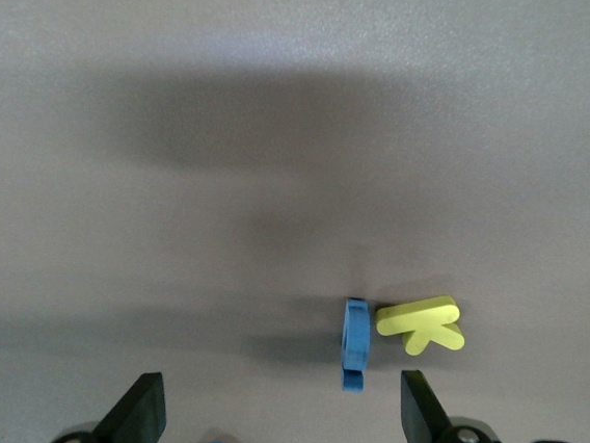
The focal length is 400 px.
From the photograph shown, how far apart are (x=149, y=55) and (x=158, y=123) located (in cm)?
2.3

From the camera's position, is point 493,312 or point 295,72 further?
point 493,312

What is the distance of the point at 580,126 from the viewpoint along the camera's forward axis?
136 millimetres

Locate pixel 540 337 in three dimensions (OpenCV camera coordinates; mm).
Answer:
(103, 49, 163)

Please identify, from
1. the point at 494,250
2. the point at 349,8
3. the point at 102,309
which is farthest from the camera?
the point at 102,309

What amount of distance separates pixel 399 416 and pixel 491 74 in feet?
0.487

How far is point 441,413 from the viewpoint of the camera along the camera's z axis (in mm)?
114

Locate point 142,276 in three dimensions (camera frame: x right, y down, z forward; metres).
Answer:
(-0.063, 0.023, 0.168)

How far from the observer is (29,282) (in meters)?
0.173

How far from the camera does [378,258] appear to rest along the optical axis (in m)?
0.158

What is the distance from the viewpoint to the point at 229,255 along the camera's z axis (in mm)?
162

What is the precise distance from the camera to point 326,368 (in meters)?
0.176

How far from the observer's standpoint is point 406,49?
0.134 metres

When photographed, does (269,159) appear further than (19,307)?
No

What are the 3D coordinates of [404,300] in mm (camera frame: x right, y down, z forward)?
(45, 32, 162)

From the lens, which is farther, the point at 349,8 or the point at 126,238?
the point at 126,238

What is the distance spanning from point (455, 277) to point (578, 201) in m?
0.052

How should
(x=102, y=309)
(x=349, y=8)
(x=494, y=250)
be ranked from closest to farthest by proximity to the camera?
(x=349, y=8)
(x=494, y=250)
(x=102, y=309)

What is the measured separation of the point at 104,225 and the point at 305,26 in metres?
0.107

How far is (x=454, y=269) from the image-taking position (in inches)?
6.16

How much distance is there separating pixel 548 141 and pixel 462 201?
0.035 metres

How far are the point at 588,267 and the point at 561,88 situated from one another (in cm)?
7.0

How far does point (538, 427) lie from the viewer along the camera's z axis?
0.581 ft
